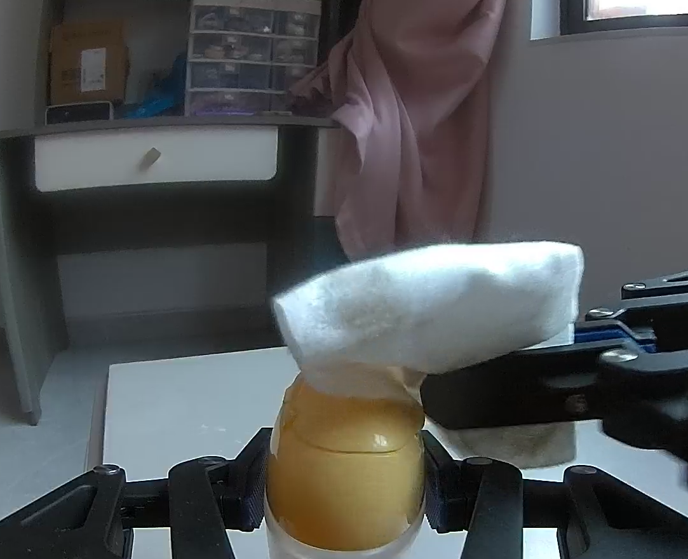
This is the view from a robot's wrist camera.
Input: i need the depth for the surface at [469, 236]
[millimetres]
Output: 1151 millimetres
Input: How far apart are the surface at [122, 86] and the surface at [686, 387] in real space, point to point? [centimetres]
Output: 149.3 centimetres
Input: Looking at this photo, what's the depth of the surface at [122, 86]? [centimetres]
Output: 123.3 centimetres
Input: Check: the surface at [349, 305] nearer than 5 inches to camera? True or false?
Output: true
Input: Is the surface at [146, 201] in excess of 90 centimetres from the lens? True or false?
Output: true
